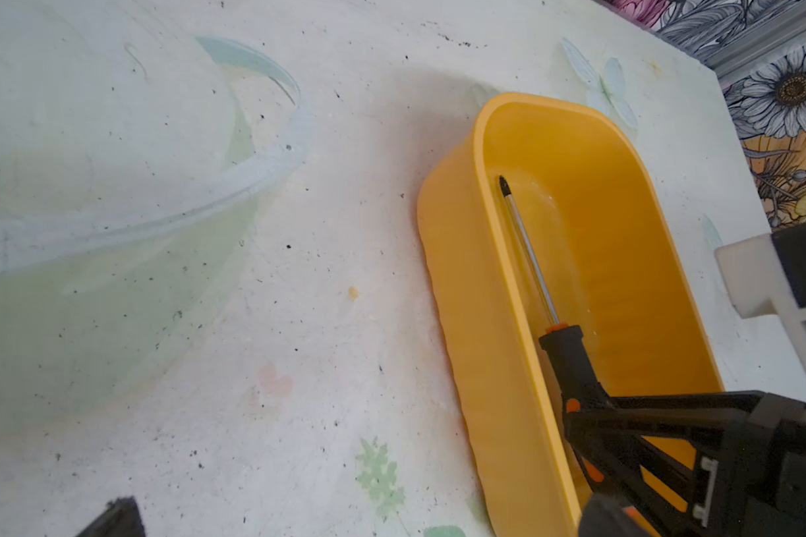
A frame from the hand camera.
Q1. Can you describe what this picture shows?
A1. A black robotic gripper reaches in from the right to a screwdriver in a yellow container, on a pale speckled surface with faded leaf prints and a clear rounded object at the left.

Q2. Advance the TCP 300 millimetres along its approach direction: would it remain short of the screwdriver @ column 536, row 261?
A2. Nope

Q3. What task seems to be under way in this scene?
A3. A robot gripper seems to be putting a screwdriver into a yellow container or taking it out.

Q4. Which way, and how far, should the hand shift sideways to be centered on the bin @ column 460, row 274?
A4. Right 52 millimetres

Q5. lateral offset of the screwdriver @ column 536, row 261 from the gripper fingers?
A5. Right 123 millimetres

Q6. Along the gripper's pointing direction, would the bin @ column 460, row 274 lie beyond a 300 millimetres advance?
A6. Nope

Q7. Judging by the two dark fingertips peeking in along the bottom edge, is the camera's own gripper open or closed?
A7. It looks open

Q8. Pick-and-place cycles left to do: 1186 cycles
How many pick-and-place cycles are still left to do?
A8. There are 1186 cycles left to do.

